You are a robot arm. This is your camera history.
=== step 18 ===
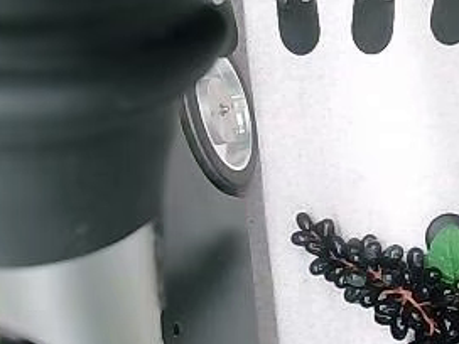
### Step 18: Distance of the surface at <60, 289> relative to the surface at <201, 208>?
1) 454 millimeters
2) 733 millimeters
1) 454 millimeters

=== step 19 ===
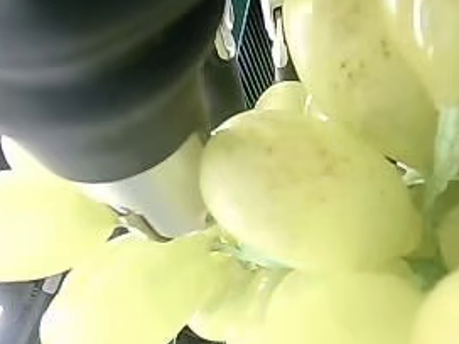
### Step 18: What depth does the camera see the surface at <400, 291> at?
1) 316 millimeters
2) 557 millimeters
2) 557 millimeters

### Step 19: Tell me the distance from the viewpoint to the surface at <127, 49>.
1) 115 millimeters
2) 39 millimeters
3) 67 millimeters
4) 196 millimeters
3) 67 millimeters

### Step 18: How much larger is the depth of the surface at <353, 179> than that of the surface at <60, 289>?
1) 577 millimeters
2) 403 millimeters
1) 577 millimeters

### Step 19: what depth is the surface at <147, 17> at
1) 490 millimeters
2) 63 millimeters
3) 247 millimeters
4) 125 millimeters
2) 63 millimeters

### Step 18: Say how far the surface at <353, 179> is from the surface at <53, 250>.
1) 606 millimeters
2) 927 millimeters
1) 606 millimeters

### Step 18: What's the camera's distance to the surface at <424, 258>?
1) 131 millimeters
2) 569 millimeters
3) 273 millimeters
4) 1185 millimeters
2) 569 millimeters

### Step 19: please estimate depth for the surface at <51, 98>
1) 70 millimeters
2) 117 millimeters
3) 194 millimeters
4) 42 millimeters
1) 70 millimeters

